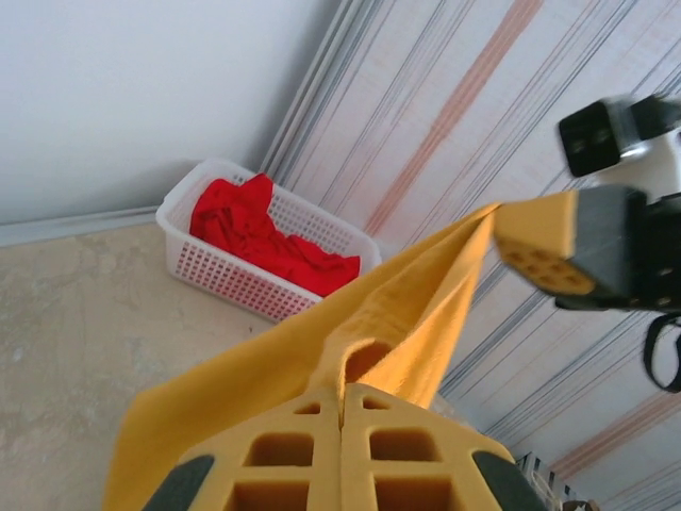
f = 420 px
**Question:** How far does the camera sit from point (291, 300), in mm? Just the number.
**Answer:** 589

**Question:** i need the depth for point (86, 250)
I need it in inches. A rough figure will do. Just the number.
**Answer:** 22

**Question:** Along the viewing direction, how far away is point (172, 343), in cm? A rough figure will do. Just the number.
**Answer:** 53

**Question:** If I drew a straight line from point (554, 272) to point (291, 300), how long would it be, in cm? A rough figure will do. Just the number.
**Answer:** 42

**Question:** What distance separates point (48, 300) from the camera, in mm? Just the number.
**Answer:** 485

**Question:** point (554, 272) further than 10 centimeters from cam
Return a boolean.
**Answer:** True

